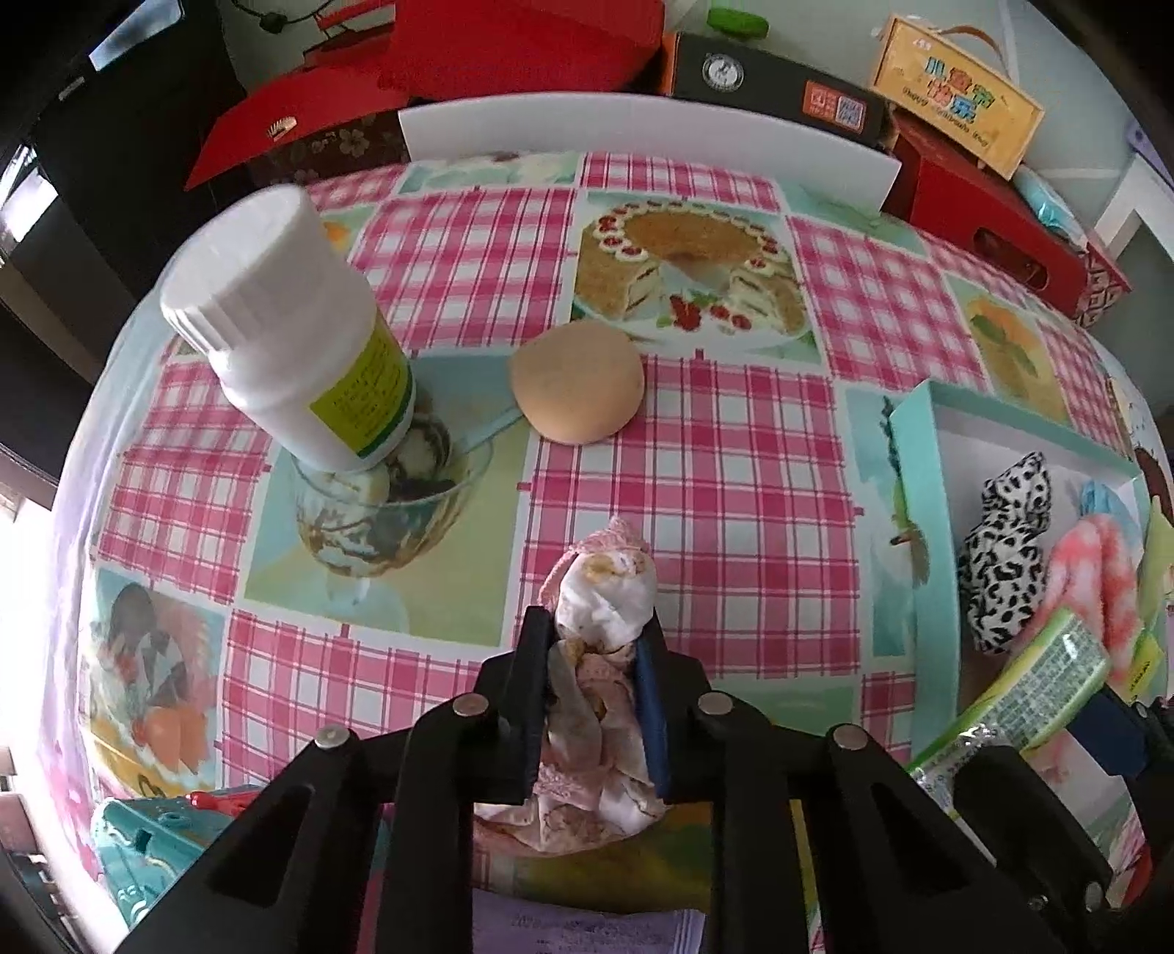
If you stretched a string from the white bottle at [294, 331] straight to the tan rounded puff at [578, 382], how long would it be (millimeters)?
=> 97 millimeters.
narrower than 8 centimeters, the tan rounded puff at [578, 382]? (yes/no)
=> Yes.
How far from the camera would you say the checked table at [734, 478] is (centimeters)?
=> 15.8 centimeters.
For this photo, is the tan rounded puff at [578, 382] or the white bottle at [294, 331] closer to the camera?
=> The white bottle.
